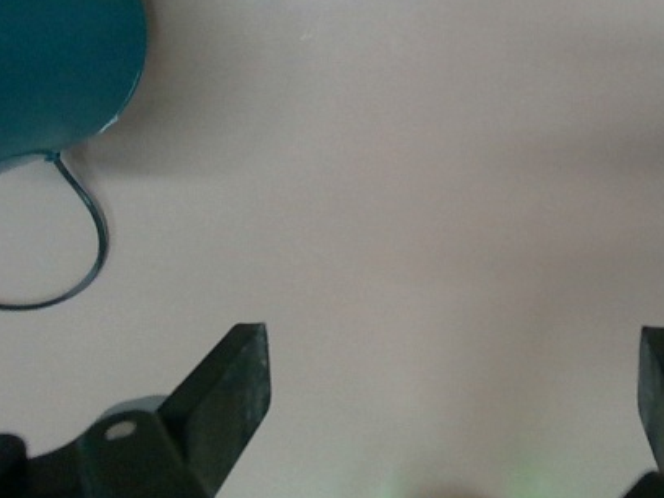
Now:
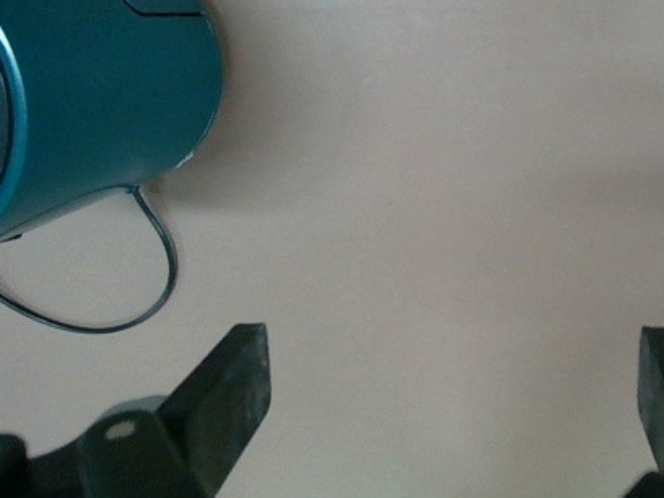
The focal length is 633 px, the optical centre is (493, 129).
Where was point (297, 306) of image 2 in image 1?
[239, 273]
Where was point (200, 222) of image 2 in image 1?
[131, 189]
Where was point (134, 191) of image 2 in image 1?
[54, 158]
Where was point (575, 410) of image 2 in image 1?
[528, 366]
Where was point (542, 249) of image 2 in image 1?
[493, 207]
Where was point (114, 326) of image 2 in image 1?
[43, 302]
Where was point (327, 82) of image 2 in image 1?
[262, 38]
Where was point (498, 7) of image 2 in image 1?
out of view
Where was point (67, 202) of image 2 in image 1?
out of view
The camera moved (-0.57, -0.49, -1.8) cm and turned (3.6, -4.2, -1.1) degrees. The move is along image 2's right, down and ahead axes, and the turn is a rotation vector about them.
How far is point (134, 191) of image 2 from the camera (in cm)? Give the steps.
In image 1: (54, 158)
Lens distortion: small
With the camera's turn undone = (54, 158) rotated by (-3.6, 4.2, 1.1) degrees = (117, 188)
Shift in x = 117 - 134 = -17 px
Pixels from centre = 117 - 493 = -376 px
Depth = (focal length * move right - pixels from centre * move ahead) / shift = (633 * (-0.57) - (-376) * (-1.8)) / (-17) = (-360.81 - 676.8) / (-17) = -1037.61 / (-17) = 61.0 cm
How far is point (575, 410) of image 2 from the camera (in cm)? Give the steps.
In image 1: (528, 366)
Lens distortion: small
With the camera's turn undone = (528, 366) rotated by (-3.6, 4.2, 1.1) degrees = (571, 415)
Shift in y = 415 - 410 = 5 px, too small to triangulate
Depth by eye ≈ 66.0 cm
